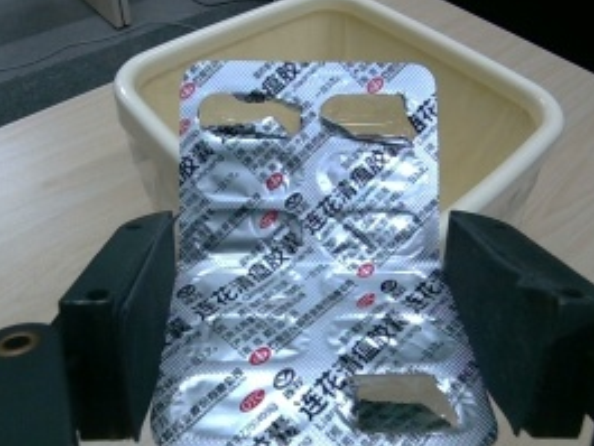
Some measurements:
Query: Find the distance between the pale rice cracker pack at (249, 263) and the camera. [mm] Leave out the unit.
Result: not in this picture
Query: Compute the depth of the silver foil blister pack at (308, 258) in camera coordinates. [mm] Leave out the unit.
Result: 100
